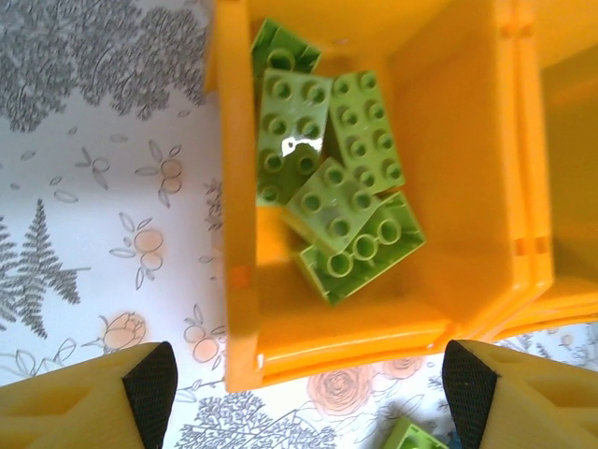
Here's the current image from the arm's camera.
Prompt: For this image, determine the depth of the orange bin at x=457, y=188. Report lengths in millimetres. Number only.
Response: 172

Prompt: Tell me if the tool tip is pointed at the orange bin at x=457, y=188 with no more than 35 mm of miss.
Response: no

